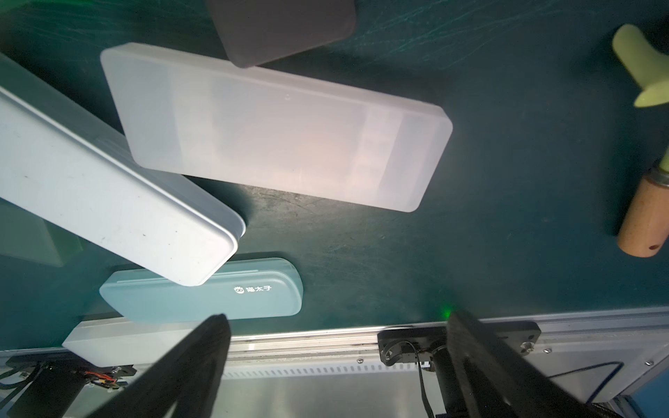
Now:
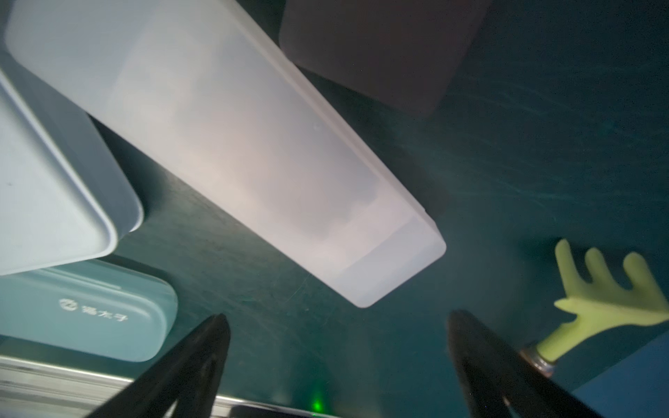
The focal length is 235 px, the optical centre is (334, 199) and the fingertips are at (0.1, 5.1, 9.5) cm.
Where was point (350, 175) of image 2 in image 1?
[335, 114]
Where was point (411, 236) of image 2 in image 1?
[414, 131]
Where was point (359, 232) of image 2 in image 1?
[370, 151]
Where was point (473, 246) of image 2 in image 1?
[503, 102]
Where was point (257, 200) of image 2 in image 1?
[292, 172]
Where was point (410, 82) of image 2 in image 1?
[323, 15]
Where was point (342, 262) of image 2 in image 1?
[373, 183]
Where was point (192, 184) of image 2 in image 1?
[255, 184]
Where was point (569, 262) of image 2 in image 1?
[640, 47]
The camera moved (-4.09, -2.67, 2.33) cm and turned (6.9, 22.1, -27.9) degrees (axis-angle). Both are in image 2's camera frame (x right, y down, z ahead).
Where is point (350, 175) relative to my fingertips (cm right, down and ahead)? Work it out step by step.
Match in image 1: (335, 114)
Lens distortion: small
With the camera's turn undone = (335, 114) rotated by (-6.9, -22.1, 27.9) degrees = (280, 130)
Shift in x = 280 - 350 = -70 px
Pixels from centre = 280 - 334 = -54 px
Depth = (focal length · move right - pixels from centre · move ahead) / shift = (235 · (-4.09) - (-54) · 2.33) / (-70) = (-961.15 - (-125.82)) / (-70) = -835.33 / (-70) = 11.9 cm
Right of the camera = (x - centre x) · depth / focal length = (350 - 334) · 11.9 / 235 = 0.8 cm
Down from the camera = (y - centre y) · depth / focal length = (175 - 199) · 11.9 / 235 = -1.2 cm
From the fingertips = (right, down, depth) - fingertips = (0.8, -1.2, 11.9) - (0.1, 5.1, 9.5) = (0.7, -6.3, 2.4) cm
Would closing now pinch that exact spot? no
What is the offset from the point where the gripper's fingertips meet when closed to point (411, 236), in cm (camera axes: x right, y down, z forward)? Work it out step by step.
Match in image 1: (414, 131)
Lens distortion: small
With the camera's turn undone = (414, 131) rotated by (-6.9, -22.1, 27.9) degrees = (337, 184)
Shift in x = 337 - 411 = -74 px
Pixels from centre = 337 - 334 = 3 px
Depth = (focal length · move right - pixels from centre · move ahead) / shift = (235 · (-4.09) - 3 · 2.33) / (-74) = (-961.15 - 6.99) / (-74) = -968.14 / (-74) = 13.1 cm
Right of the camera ≈ 4.3 cm
Down from the camera ≈ 1.9 cm
From the fingertips = (right, down, depth) - fingertips = (4.3, 1.9, 13.1) - (0.1, 5.1, 9.5) = (4.2, -3.2, 3.6) cm
Would closing now pinch that exact spot? no
